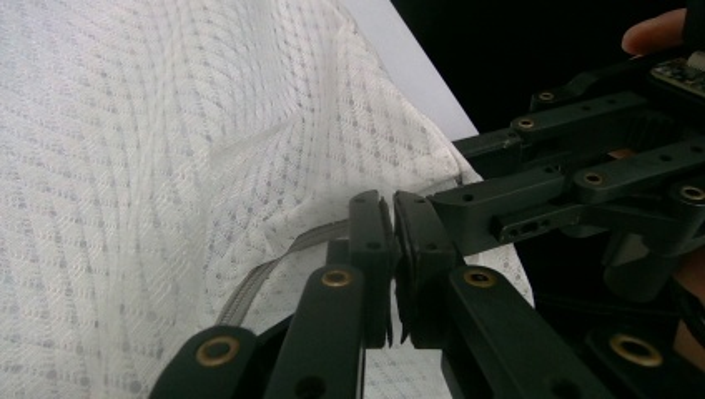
<question>The spot at pixel (276, 226) closer than the spot at pixel (172, 35)?
(A) Yes (B) No</question>
<answer>A</answer>
<question>For this image, determine the depth of the spot at pixel (273, 358).
(A) 6.4cm (B) 13.7cm</question>
<answer>A</answer>
<question>What distance separates the spot at pixel (4, 330) from the camera?
(A) 9.7cm (B) 16.7cm (C) 5.7cm</question>
<answer>A</answer>
<question>Depth to the spot at pixel (190, 300), please.
(A) 7.0cm (B) 4.6cm (C) 10.7cm</question>
<answer>C</answer>
<question>Can you tell if the spot at pixel (536, 183) is more than 20cm away from the camera?
(A) No (B) Yes</question>
<answer>A</answer>
<question>how far away is the spot at pixel (351, 83) from the camera in this shot
(A) 3.2cm (B) 12.3cm (C) 5.0cm (D) 7.9cm</question>
<answer>B</answer>
<question>Work out how far the spot at pixel (351, 83) is from the spot at pixel (190, 300).
(A) 12.3cm (B) 8.6cm</question>
<answer>B</answer>
